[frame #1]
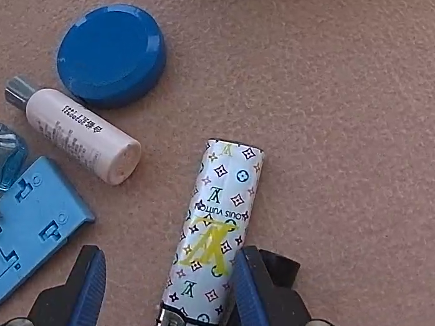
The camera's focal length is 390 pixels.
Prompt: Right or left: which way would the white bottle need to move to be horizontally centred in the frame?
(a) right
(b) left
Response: (a)

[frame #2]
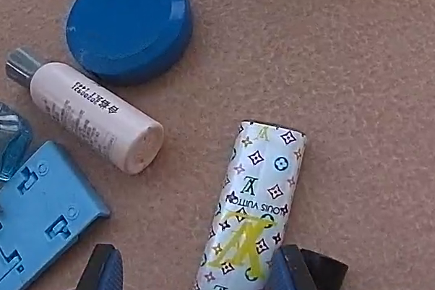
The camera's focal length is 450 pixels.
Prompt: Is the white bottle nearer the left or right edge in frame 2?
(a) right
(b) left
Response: (b)

